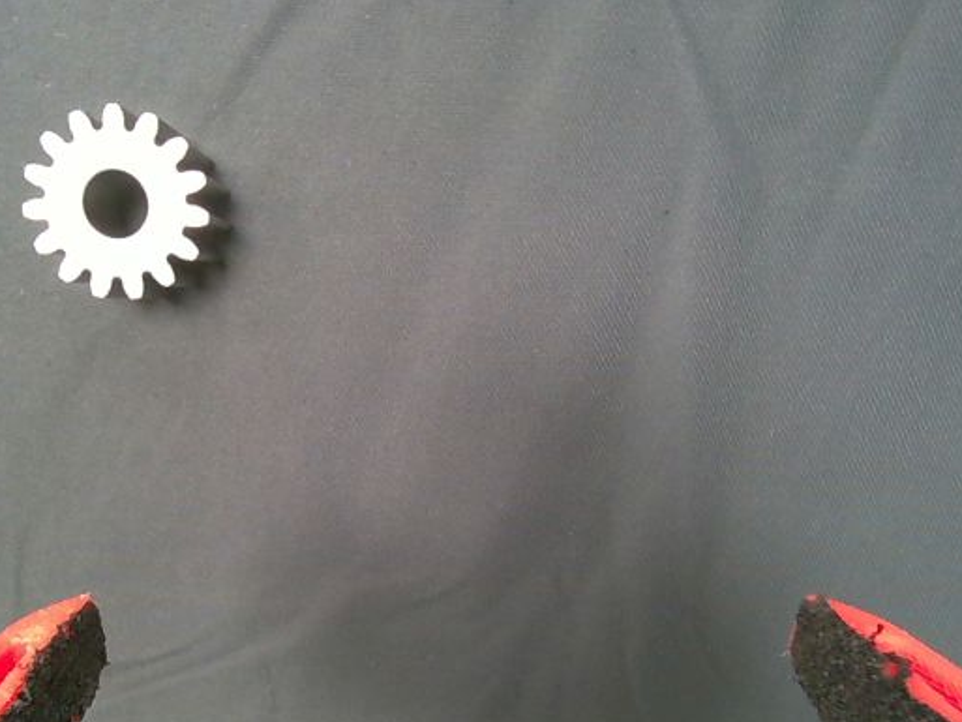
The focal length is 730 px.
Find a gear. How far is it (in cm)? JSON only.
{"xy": [115, 209], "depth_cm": 16.5}
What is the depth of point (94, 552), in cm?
20.1
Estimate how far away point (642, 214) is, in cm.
18.3
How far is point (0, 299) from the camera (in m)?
0.186
